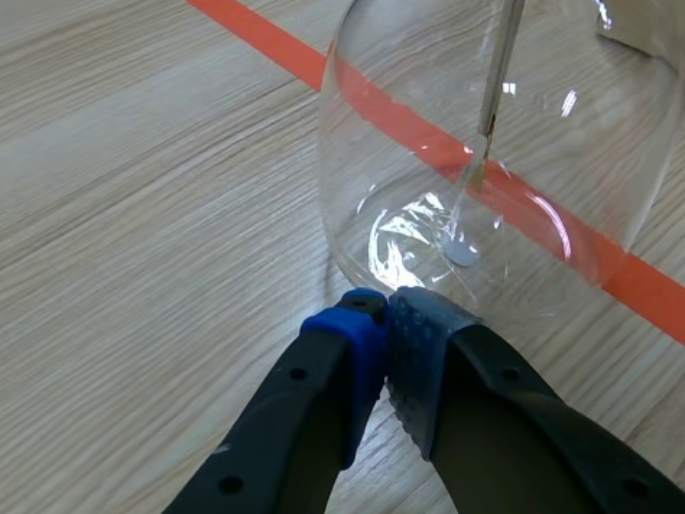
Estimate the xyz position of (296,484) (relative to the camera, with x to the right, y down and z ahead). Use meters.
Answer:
(-0.006, 0.030, 0.073)

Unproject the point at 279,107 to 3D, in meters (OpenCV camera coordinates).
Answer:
(-0.027, -0.064, 0.250)

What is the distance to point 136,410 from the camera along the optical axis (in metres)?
0.163

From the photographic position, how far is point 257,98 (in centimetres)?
25.4

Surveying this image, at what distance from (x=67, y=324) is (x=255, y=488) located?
143mm

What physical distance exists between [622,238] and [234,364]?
0.447ft

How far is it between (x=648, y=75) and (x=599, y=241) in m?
0.107

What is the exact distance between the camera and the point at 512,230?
0.631 ft

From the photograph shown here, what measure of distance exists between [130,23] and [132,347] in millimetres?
200

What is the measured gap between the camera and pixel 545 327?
174 mm

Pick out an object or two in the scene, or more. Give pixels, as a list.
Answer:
- flask (512, 122)
- thin metal rod (496, 62)

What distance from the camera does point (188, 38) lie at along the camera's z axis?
0.290 m

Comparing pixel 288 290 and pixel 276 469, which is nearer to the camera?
pixel 276 469

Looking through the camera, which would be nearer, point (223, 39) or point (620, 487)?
point (620, 487)

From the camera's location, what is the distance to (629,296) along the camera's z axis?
0.589ft

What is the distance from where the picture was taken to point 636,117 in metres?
0.235

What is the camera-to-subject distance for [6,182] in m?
0.227
